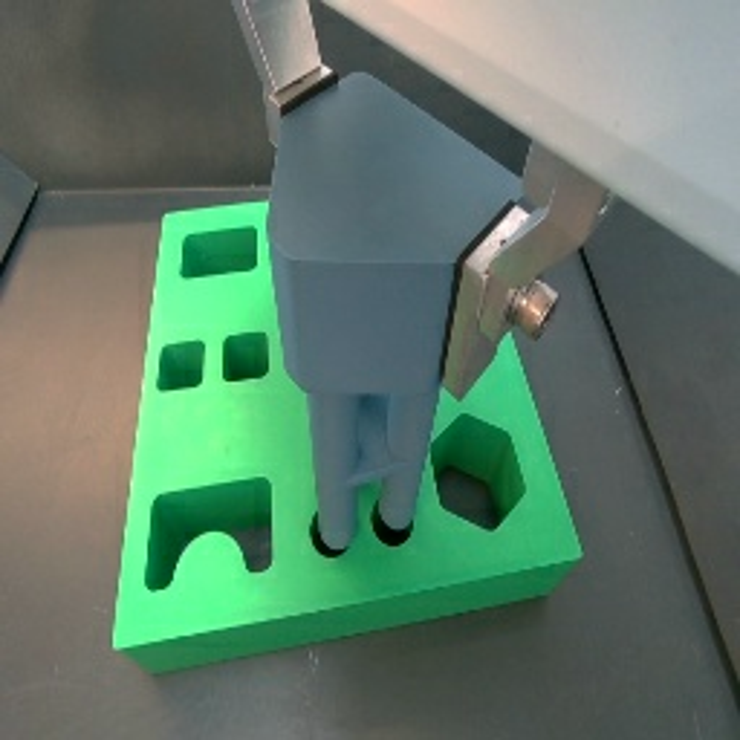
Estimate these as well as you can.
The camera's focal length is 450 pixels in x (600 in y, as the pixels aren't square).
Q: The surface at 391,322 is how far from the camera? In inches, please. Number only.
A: 4.7
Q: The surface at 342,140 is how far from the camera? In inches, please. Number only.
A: 5.2
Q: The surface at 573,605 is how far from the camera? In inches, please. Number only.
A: 10.4
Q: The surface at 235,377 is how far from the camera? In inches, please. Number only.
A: 12.1
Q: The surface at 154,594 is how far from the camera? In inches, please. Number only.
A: 8.4
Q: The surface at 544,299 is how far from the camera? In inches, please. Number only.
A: 4.2
